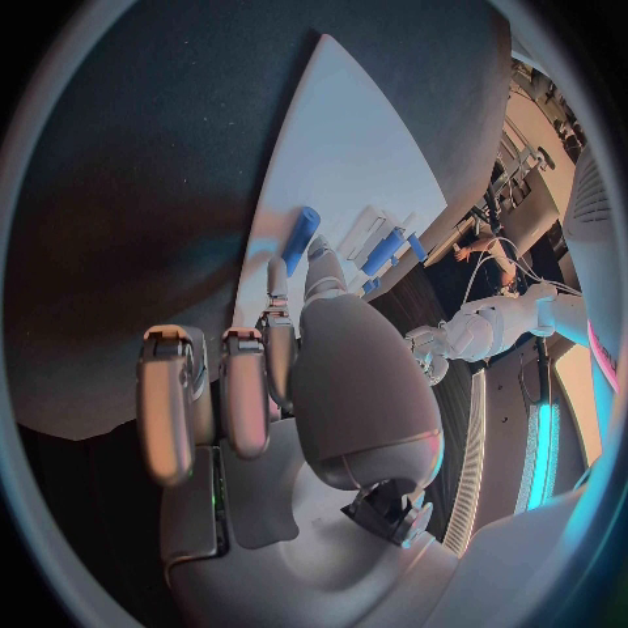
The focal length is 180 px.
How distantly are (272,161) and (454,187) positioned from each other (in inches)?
14.29

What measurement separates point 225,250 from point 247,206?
31mm

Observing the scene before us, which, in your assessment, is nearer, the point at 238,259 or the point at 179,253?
the point at 179,253

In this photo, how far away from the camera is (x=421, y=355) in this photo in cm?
35.9

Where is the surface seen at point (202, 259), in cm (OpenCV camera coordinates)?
(-7.1, -2.9, 10.3)

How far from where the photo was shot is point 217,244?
10.2 cm

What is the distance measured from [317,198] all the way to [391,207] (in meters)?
0.11

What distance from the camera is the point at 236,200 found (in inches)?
3.40

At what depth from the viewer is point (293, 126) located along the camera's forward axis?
0.07 m

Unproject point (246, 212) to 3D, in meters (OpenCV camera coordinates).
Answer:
(-0.038, -0.049, 0.097)

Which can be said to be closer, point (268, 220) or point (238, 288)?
point (268, 220)

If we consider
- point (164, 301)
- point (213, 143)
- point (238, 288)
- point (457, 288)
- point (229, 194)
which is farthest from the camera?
point (457, 288)

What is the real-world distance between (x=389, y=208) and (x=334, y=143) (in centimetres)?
12.1

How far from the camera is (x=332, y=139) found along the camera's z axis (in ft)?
0.27

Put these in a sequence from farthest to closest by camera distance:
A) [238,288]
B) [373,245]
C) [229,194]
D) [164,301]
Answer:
[373,245] > [238,288] > [164,301] > [229,194]

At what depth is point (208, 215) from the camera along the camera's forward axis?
0.270 feet

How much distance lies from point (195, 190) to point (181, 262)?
0.139 ft

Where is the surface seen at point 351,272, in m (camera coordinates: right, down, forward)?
(0.068, -0.053, 0.278)

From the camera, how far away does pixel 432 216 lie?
28.1cm

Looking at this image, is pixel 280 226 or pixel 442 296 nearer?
pixel 280 226

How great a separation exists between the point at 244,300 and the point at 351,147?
0.14m

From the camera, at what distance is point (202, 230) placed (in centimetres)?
8.7

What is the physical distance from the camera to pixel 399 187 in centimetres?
15.3
